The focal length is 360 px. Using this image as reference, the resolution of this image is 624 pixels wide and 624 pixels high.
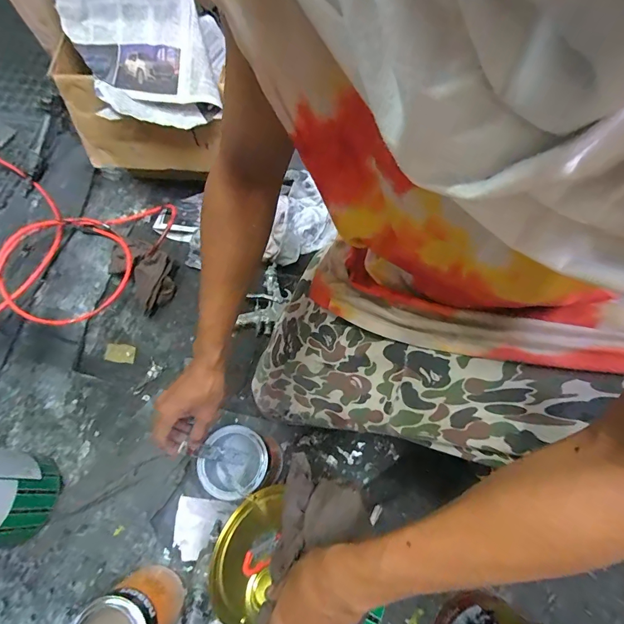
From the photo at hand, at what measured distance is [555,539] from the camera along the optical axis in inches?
7.67

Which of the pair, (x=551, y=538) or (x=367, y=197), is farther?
(x=367, y=197)

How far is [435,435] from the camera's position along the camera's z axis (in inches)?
14.90

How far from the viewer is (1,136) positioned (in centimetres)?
104.1

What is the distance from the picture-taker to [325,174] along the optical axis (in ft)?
1.110

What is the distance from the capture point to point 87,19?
0.703 meters

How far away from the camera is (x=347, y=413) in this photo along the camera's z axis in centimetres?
48.2

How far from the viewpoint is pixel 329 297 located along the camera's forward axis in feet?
1.714

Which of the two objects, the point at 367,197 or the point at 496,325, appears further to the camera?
the point at 496,325

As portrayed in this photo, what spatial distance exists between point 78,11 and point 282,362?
2.320 ft

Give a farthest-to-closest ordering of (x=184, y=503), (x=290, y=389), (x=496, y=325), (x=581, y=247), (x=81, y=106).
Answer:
(x=81, y=106) → (x=184, y=503) → (x=290, y=389) → (x=496, y=325) → (x=581, y=247)

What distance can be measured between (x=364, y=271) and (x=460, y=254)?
7.19 inches

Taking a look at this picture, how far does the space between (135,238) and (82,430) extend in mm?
430

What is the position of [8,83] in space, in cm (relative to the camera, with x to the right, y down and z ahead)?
(-84.0, -62.7, 112.9)

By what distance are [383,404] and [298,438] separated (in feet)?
0.971

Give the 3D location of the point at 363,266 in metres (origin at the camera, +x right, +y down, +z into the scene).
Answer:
(0.071, -0.058, 0.491)

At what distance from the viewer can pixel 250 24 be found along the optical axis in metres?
0.237

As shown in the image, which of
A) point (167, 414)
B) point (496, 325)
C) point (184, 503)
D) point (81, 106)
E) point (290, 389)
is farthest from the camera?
point (81, 106)

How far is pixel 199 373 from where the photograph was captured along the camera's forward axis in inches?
19.42

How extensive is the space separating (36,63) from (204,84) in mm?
940

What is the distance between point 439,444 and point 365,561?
152 millimetres

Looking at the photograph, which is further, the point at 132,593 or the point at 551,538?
the point at 132,593

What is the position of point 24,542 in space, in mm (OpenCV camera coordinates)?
(-514, 419, 656)
